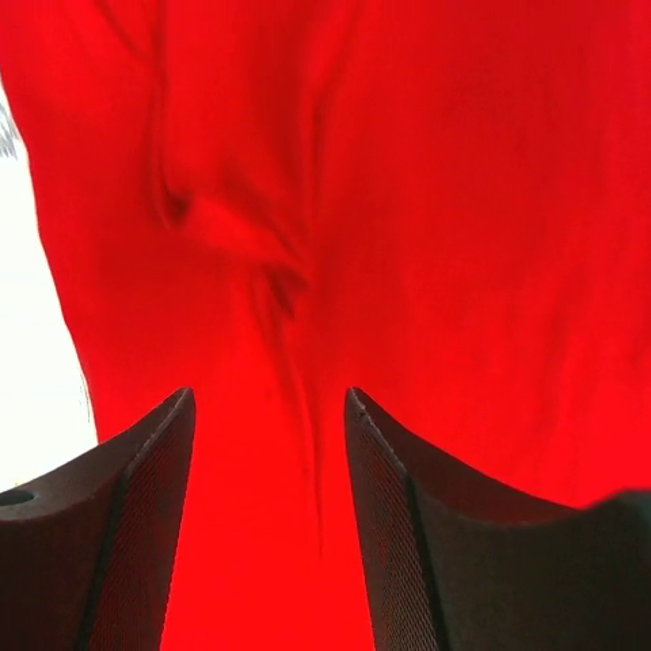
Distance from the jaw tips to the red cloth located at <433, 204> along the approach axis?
Still 10.5 cm.
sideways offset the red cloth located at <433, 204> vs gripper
Probably 6.9 cm right.
